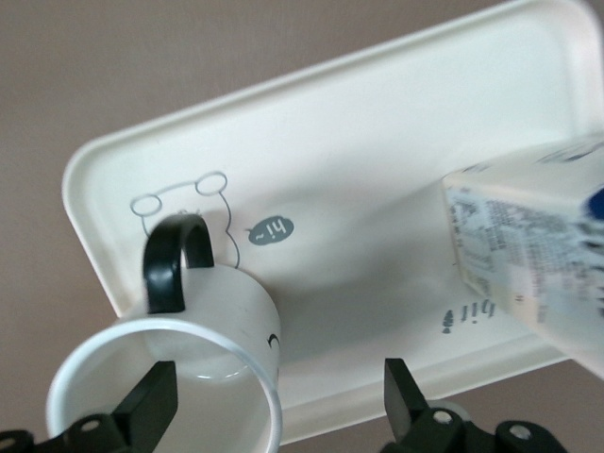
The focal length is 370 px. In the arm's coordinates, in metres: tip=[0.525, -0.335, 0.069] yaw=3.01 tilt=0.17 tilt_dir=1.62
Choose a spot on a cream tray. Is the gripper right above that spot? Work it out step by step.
Cream tray: pixel (377, 142)
Where the gripper would land: (281, 368)
Error right in the picture ≈ 0.057 m
Error up in the picture ≈ 0.097 m
Picture right, in the arm's axes = (cos(yaw), sin(yaw)) = (cos(3.01), sin(3.01)) = (-0.991, 0.131)
Picture up, in the arm's axes = (-sin(yaw), cos(yaw)) = (-0.131, -0.991)
Move = error right · picture right + error up · picture up = 0.057 · (-0.991, 0.131) + 0.097 · (-0.131, -0.991) = (-0.069, -0.089) m
New position = tip + move = (0.525, -0.335) + (-0.069, -0.089) = (0.456, -0.424) m
Distance to move = √((-0.069)² + (-0.089)²) = 0.113 m
Lined up (within 0.02 m)? 0.113 ≥ 0.02, so no
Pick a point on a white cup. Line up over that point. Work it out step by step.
White cup: pixel (212, 326)
Where the gripper would land: (281, 368)
Error right in the picture ≈ -0.027 m
Error up in the picture ≈ 0.028 m
Picture right, in the arm's axes = (cos(yaw), sin(yaw)) = (cos(3.01), sin(3.01)) = (-0.991, 0.131)
Picture up, in the arm's axes = (-sin(yaw), cos(yaw)) = (-0.131, -0.991)
Move = error right · picture right + error up · picture up = -0.027 · (-0.991, 0.131) + 0.028 · (-0.131, -0.991) = (0.023, -0.031) m
New position = tip + move = (0.525, -0.335) + (0.023, -0.031) = (0.548, -0.366) m
Distance to move = √(0.023² + (-0.031)²) = 0.039 m
Already lined up (within 0.02 m)? 0.039 ≥ 0.02, so no
